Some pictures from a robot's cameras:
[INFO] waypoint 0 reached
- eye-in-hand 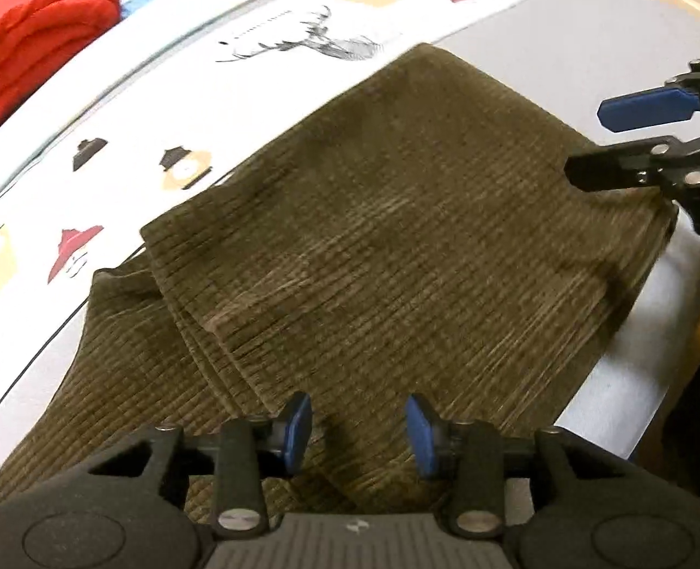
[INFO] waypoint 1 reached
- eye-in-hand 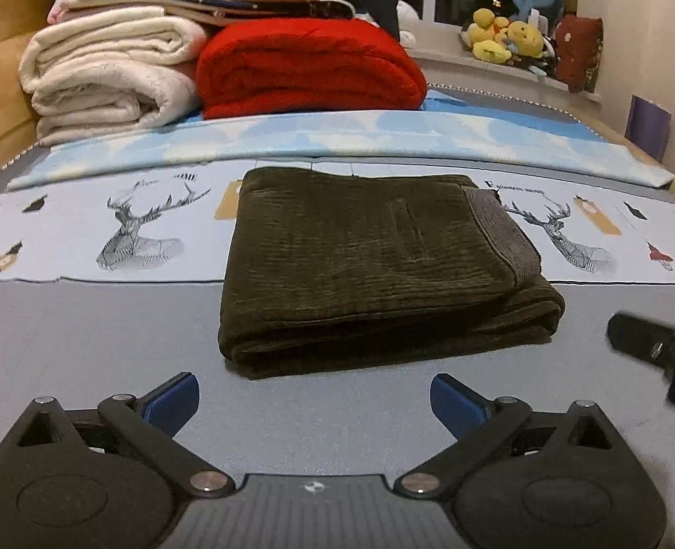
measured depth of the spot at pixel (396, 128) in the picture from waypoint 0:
26.6 cm
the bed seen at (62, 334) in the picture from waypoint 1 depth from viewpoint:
29.1 cm
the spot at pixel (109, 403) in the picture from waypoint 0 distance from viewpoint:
20.4 cm
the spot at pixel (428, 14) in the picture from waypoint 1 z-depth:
172.4 cm
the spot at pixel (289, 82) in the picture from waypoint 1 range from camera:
78.2 cm
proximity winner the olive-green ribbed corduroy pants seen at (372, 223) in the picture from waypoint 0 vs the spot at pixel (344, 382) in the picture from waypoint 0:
The spot at pixel (344, 382) in the picture from waypoint 0
